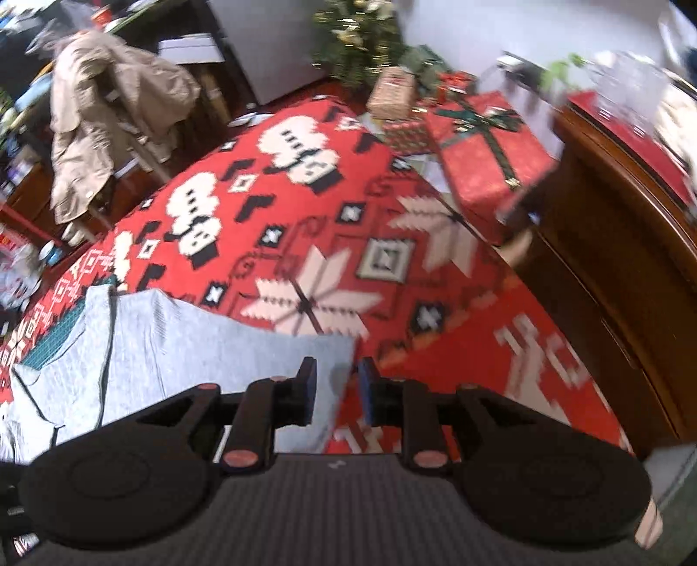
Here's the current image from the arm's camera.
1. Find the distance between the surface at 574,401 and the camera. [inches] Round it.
6 inches
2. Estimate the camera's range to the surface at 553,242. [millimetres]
412 millimetres
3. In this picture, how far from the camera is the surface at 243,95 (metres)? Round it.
1.25 metres
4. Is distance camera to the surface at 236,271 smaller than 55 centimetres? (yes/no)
yes
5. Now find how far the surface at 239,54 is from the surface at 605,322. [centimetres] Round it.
148 centimetres
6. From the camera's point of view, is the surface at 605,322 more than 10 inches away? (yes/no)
yes
